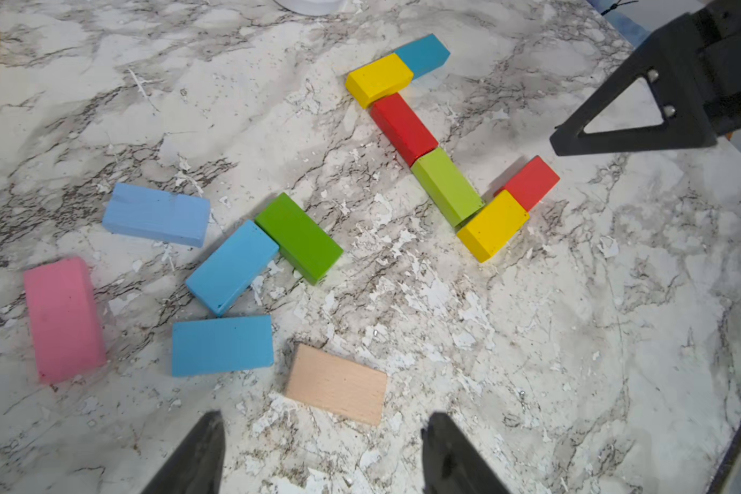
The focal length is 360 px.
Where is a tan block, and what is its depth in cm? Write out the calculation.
Position in the image: (336, 383)
Opposite edges: (290, 369), (384, 400)
Size in the image = √((384 - 290)² + (400 - 369)²) = 99 px
Real size ≈ 6.0 cm
Depth = focal length · real size / size in the image = 360 · 6.0 / 99 = 21.8 cm
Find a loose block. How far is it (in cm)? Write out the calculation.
Position in the image: (233, 267)
Opposite edges: (200, 301), (265, 233)
Size in the image = √((265 - 200)² + (301 - 233)²) = 94 px
Real size ≈ 5.8 cm
Depth = focal length · real size / size in the image = 360 · 5.8 / 94 = 22.2 cm
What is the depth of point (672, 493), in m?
0.256
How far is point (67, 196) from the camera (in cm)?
24.0
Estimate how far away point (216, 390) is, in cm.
21.5
